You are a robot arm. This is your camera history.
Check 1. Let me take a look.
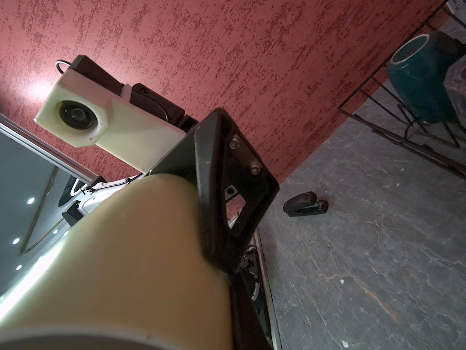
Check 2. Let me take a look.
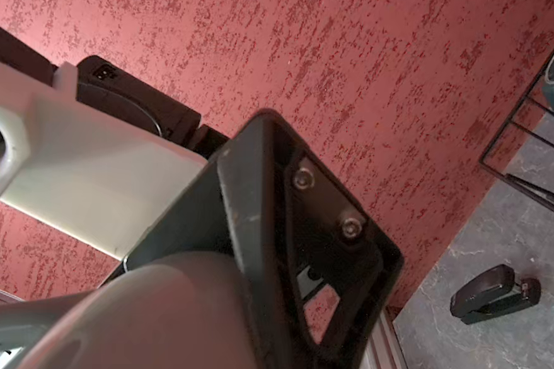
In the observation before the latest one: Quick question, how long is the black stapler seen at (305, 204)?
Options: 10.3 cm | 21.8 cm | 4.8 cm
10.3 cm
